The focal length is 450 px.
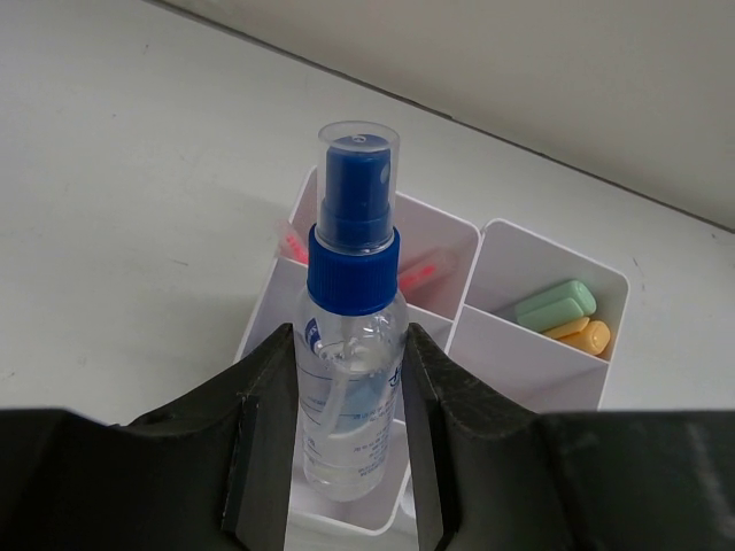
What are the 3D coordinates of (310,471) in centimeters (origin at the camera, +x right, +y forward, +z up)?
(-2.2, 16.5, -7.0)

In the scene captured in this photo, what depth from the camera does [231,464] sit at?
0.071 metres

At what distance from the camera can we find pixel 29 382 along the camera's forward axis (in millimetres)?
248

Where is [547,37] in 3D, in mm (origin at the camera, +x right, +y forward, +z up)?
(172, 435, 239)

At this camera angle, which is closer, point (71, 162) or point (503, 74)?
point (71, 162)

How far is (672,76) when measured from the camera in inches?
17.73

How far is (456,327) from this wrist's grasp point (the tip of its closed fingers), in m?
0.091

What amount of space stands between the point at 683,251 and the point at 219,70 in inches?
21.83

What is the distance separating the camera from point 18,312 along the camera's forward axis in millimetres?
264

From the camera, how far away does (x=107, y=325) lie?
27.7cm

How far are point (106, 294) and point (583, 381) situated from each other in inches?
11.73

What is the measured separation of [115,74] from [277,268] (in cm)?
29.2

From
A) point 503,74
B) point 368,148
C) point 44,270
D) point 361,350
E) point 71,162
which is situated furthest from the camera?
point 503,74

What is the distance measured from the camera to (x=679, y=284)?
499 millimetres

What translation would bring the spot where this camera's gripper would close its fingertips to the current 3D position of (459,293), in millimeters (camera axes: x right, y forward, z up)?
(51, 81, 10)

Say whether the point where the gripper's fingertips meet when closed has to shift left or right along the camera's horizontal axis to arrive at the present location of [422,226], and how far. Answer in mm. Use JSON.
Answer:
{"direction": "right", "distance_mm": 33}

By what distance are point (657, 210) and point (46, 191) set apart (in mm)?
636

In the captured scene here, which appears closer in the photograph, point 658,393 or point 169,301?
point 169,301

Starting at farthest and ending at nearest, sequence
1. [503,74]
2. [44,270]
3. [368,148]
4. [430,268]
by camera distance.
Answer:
1. [503,74]
2. [44,270]
3. [430,268]
4. [368,148]

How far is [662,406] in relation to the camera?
0.399 metres

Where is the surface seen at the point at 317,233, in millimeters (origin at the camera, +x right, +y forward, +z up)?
(-12, 101, 11)

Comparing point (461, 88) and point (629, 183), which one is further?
point (629, 183)

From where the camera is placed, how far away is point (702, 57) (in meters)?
0.432

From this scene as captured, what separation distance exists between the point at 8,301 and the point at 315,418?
237mm

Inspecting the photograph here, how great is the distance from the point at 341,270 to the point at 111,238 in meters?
0.268

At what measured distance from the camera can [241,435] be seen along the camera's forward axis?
7.6 cm

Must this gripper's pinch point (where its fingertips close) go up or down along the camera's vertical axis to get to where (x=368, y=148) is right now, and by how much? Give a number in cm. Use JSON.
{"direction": "up", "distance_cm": 4.3}
